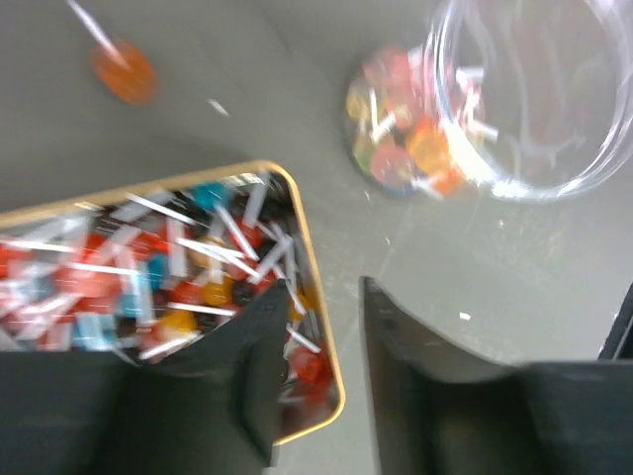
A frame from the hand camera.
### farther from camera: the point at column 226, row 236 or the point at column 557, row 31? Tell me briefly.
The point at column 557, row 31 lies farther out.

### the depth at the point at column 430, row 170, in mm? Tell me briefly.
Maybe 195 millimetres.

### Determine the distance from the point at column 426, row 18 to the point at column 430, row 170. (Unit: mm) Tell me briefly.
That's roughly 92 millimetres.

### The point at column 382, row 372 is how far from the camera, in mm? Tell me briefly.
Maybe 98 millimetres.

